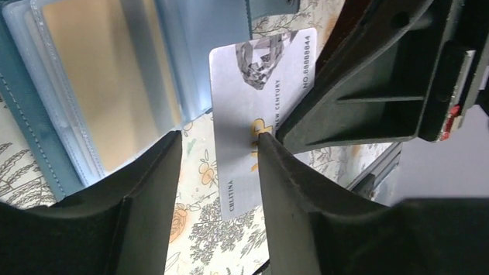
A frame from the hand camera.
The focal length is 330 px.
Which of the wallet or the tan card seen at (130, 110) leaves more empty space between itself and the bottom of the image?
the wallet
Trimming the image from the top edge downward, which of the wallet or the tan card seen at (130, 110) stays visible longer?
the tan card
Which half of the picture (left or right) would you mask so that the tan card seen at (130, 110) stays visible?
right
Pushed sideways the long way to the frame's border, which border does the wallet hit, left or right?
right
